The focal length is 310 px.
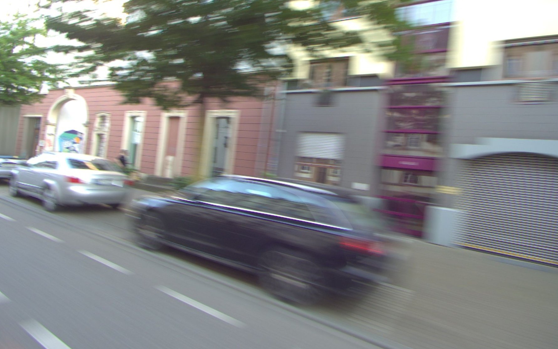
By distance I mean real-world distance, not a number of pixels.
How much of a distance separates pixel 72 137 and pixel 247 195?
25.7 meters

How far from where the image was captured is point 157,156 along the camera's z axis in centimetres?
1621

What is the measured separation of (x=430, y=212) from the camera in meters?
9.88

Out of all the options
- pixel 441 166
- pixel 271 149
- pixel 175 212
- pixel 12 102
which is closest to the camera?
pixel 175 212

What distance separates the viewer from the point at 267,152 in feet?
40.7

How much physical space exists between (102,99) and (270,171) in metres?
13.4

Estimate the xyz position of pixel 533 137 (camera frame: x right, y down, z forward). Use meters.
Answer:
(6.65, -0.92, 7.94)

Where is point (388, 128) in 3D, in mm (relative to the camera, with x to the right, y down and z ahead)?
(4149, -1651, 11637)

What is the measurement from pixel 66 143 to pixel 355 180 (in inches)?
933

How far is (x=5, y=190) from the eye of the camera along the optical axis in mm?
10306

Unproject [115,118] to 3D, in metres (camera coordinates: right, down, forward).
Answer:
(-9.49, -3.16, 18.41)

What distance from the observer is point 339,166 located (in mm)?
10815

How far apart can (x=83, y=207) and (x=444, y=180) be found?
10352 mm

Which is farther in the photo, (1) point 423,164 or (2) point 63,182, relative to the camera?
(1) point 423,164

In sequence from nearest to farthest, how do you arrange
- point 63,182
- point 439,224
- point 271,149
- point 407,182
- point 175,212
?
1. point 175,212
2. point 63,182
3. point 439,224
4. point 407,182
5. point 271,149

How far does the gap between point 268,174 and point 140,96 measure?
16.9 ft

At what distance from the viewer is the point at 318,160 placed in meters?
11.4

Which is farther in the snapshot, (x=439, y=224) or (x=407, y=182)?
(x=407, y=182)

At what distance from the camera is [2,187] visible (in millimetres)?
11098

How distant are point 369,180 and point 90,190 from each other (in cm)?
796

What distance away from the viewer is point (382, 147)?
1059 centimetres

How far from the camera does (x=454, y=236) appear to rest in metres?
8.67

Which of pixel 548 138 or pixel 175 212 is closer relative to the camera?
pixel 175 212
